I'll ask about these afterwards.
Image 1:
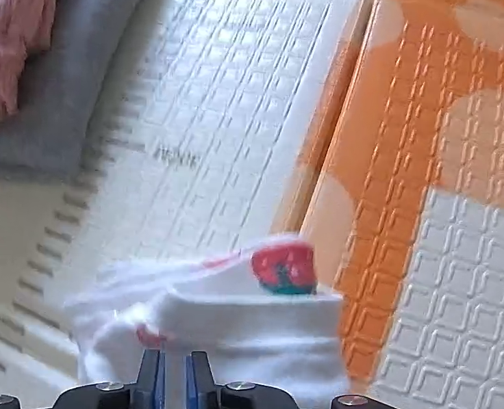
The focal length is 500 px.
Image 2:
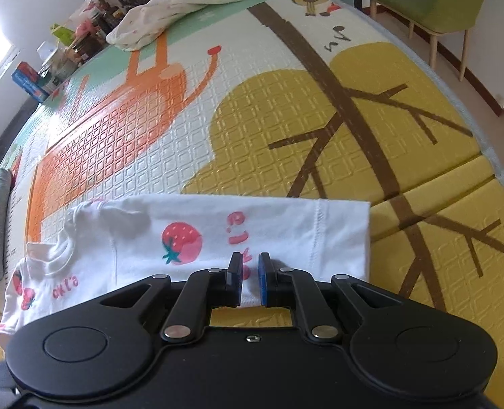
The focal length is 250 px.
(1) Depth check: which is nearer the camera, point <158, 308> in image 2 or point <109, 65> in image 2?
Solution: point <158, 308> in image 2
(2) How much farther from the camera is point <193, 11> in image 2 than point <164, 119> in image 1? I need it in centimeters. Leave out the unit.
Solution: 7.3
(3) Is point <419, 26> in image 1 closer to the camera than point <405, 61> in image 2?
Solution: no
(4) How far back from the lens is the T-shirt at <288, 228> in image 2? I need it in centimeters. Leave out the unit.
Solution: 15.0
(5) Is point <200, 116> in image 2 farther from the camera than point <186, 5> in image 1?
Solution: no
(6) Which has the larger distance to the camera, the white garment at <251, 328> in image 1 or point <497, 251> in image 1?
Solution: point <497, 251> in image 1
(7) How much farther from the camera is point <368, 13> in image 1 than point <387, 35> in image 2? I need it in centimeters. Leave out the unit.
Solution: 10.5
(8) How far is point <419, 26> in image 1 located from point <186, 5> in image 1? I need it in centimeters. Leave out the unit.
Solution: 16.6
